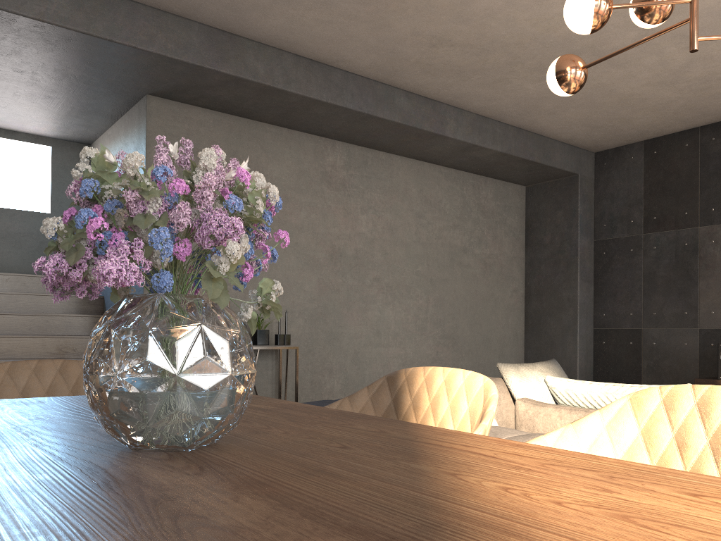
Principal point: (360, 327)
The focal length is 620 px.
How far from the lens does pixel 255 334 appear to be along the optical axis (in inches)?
204

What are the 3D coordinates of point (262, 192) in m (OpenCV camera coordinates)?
(-0.12, -0.17, 0.78)

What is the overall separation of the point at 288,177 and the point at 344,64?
1.11 metres

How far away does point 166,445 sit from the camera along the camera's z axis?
0.74 m

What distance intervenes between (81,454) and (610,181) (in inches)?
286

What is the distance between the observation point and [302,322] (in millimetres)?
5651

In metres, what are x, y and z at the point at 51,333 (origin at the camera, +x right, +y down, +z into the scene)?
(-2.55, 0.05, 5.13)

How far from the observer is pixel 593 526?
0.48 metres

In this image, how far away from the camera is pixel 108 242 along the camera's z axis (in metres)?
0.70

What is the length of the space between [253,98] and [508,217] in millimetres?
3664

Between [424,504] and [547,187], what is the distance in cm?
736

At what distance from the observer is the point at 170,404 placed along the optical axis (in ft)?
2.34

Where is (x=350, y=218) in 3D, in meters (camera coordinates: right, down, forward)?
(-0.09, -1.05, 5.99)

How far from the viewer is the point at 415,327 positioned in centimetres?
649

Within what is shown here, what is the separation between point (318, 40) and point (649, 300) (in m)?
4.38

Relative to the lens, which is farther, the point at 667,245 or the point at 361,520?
the point at 667,245

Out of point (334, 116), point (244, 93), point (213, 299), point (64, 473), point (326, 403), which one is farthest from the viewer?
point (334, 116)

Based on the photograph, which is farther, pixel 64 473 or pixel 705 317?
pixel 705 317

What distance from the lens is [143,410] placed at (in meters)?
0.71

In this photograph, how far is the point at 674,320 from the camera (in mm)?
6421

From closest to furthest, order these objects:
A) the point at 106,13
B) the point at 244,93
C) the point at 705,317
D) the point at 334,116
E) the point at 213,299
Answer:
the point at 213,299
the point at 106,13
the point at 244,93
the point at 334,116
the point at 705,317

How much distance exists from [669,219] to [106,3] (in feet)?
18.2
